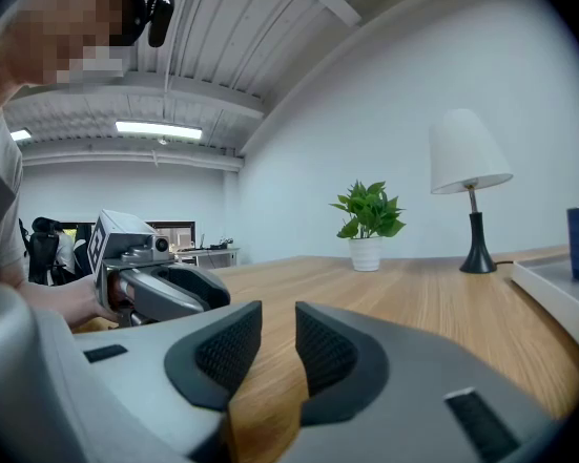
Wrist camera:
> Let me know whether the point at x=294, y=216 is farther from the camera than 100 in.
No
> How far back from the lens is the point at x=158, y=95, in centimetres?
~114.7 cm
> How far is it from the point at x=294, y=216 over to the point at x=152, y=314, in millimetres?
~1706 mm
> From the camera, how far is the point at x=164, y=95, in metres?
~1.180 m
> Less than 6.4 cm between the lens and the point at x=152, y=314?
No
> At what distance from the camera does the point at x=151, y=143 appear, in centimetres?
~205.9 cm
